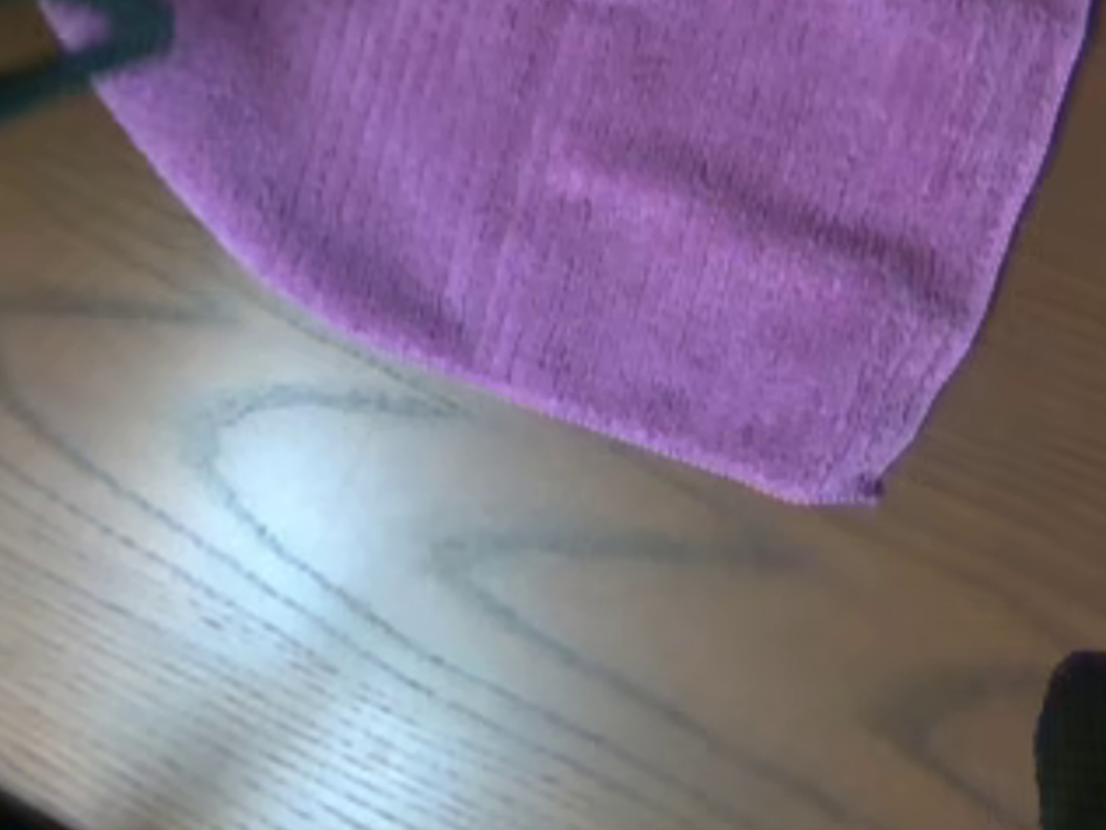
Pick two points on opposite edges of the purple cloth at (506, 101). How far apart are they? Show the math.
Real size: about 27.9 cm
Opposite edges: (110, 101), (1058, 101)
Size in pixels = 1058 - 110 = 948 px
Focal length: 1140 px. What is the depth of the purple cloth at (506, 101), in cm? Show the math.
Distance = focal length * real size / size in pixels = 1140 * 27.9 / 948 = 33.6 cm
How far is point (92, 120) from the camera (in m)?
0.38
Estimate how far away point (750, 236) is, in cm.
32.3
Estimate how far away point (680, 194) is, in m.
0.33
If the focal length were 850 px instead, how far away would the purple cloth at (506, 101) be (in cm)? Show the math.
Distance = focal length * real size / size in pixels = 850 * 27.9 / 948 = 25.0 cm
